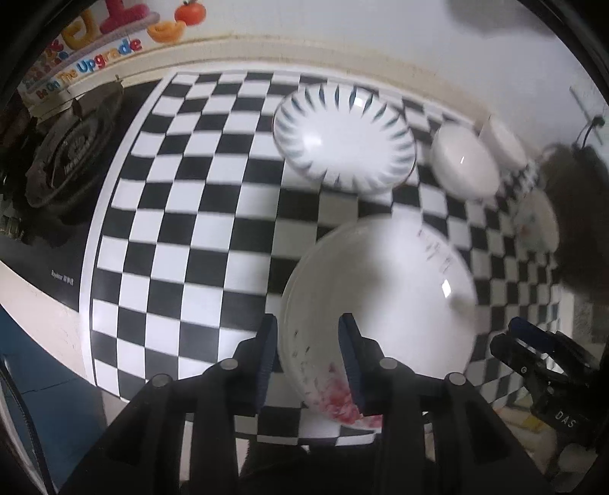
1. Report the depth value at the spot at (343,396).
17.7cm
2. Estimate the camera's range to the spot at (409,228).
20.7cm
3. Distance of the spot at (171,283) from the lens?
21.2cm
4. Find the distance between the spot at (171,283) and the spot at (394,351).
24.2cm
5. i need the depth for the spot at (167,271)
21.3cm
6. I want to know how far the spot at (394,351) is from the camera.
21.3cm
